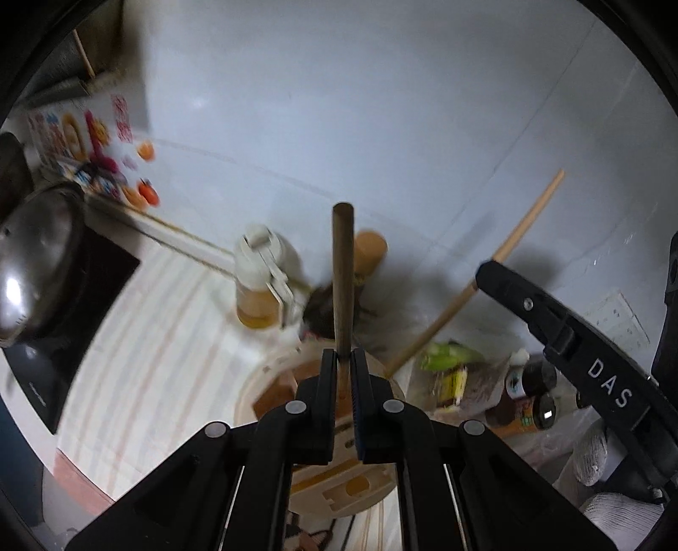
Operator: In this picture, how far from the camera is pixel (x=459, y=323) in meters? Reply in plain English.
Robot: Close to 0.348 m.
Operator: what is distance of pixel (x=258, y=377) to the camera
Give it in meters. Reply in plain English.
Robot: Approximately 0.188 m.
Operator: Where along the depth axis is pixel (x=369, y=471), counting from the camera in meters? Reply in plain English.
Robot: 0.162 m or so.
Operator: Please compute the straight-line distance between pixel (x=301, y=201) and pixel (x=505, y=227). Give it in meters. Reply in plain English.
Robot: 0.224 m
